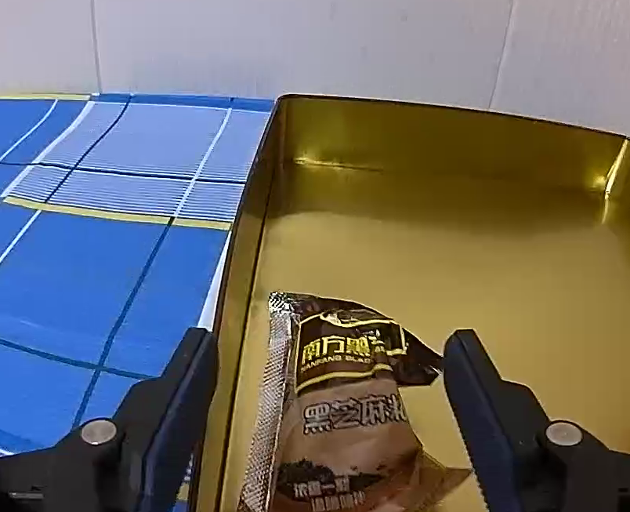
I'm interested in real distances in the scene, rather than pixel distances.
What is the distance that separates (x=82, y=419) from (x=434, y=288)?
183mm

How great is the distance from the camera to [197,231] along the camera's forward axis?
0.274 meters

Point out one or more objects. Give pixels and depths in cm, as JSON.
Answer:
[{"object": "brown sesame snack packet", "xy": [342, 416], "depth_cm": 15.3}, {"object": "gold tin tray", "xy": [451, 134], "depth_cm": 32.0}]

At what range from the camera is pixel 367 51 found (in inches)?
16.06

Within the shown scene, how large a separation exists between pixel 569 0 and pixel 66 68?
503 mm

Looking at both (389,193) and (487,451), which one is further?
(389,193)

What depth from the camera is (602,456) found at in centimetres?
6.8

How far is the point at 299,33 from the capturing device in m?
0.401

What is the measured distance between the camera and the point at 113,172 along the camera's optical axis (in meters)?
0.316

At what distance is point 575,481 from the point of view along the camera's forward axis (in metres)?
0.065

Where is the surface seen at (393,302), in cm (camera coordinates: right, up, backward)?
(4.0, -2.4, -24.1)

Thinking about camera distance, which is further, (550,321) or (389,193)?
(389,193)

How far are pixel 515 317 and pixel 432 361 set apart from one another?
0.075 metres

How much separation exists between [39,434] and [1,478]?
0.392ft

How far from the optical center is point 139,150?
340 millimetres

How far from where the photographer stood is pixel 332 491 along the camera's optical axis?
138 mm

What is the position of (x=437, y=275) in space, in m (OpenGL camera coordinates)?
(0.067, -0.011, -0.257)

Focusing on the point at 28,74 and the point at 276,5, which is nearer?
the point at 276,5
